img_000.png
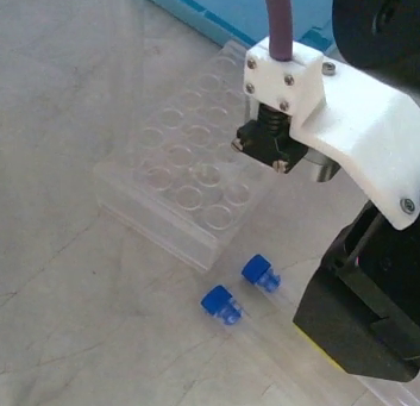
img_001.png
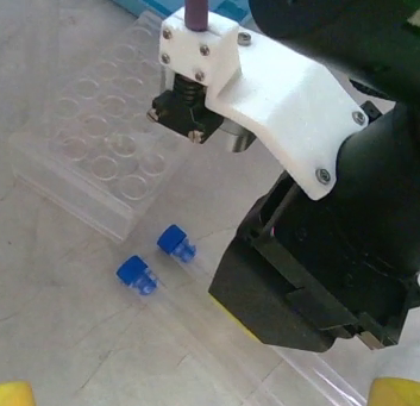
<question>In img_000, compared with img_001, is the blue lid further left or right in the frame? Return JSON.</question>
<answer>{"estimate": "right"}</answer>
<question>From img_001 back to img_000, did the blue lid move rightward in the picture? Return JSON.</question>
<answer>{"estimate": "yes"}</answer>
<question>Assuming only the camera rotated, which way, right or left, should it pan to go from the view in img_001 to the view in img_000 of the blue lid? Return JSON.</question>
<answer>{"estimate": "left"}</answer>
